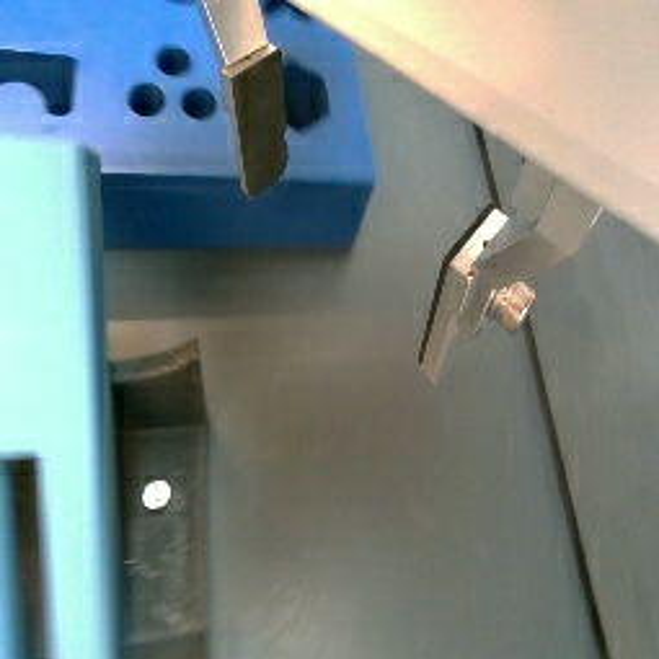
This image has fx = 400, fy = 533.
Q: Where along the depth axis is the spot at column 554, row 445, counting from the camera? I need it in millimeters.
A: Approximately 255 mm
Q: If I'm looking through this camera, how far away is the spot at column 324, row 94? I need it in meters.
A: Approximately 0.243 m
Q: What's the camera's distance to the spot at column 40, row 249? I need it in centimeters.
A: Approximately 12.3 cm
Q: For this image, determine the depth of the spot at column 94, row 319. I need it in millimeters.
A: Approximately 133 mm
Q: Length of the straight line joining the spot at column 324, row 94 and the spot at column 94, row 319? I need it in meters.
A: Approximately 0.170 m
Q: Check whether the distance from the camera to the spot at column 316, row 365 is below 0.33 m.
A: Yep
